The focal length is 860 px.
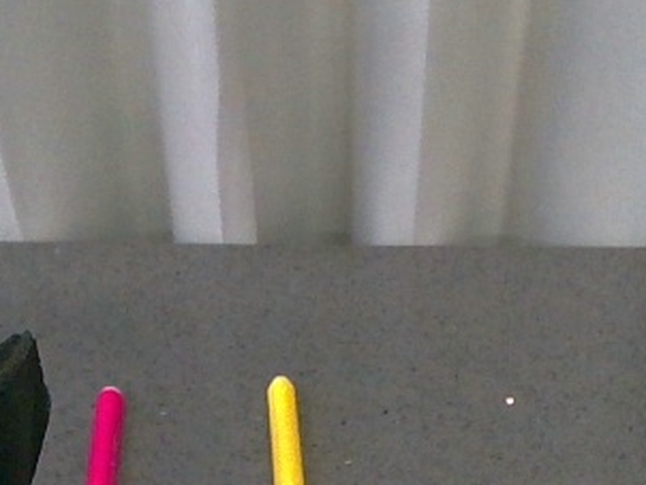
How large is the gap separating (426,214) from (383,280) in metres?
0.067

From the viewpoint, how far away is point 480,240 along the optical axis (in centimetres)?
69.8

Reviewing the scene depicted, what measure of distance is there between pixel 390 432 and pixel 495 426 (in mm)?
60

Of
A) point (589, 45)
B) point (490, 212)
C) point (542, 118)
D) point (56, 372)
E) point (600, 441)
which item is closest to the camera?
point (600, 441)

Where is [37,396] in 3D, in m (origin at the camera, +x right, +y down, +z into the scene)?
(-0.033, 0.018, 0.100)

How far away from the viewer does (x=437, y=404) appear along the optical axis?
509 millimetres

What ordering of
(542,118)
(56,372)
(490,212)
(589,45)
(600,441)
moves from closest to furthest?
(600,441), (56,372), (589,45), (542,118), (490,212)

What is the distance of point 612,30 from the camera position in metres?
0.568

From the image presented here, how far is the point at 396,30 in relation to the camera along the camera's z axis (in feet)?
1.843

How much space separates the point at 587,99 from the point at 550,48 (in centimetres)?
4.6

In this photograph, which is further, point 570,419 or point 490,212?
point 490,212

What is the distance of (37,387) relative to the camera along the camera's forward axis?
0.100 metres

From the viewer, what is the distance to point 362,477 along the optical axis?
465 mm

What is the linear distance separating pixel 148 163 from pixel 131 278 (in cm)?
9.9

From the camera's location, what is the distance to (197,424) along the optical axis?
0.496 metres

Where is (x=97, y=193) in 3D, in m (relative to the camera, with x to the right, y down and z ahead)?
(-0.179, -0.040, 0.674)

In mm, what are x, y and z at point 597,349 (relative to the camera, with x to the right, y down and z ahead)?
(175, 68, 552)

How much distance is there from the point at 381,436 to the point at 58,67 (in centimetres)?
34.0

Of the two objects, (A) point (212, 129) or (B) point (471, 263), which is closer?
(A) point (212, 129)

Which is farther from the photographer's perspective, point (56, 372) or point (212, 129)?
point (212, 129)

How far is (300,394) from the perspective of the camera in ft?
1.697

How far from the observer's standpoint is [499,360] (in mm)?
544

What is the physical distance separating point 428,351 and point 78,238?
11.97 inches
